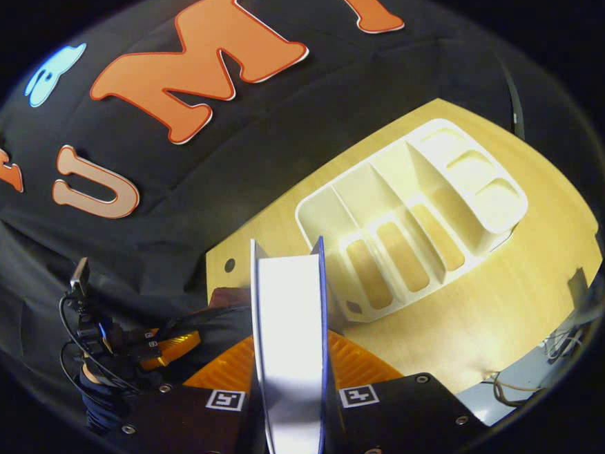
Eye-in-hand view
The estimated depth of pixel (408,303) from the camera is 36.1 cm.
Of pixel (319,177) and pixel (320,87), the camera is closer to pixel (320,87).
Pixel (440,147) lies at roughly 29.1 cm from the camera.
